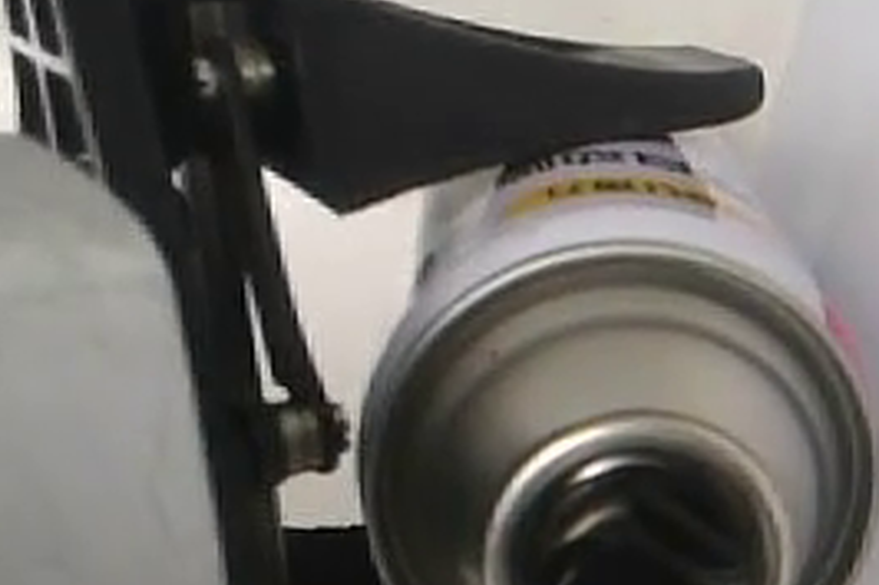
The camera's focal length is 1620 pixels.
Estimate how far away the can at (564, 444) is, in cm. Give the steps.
Real size ≈ 5.1 cm
Edge pixels: (362, 495), (852, 372)
Apparent size = √((852 − 362)² + (495 − 372)²) = 505 px
Distance from the camera = focal length × real size ÷ apparent size = 1620 × 5.1 ÷ 505 = 16.4 cm
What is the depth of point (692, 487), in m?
0.149
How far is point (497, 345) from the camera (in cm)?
15.6
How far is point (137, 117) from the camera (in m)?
0.161
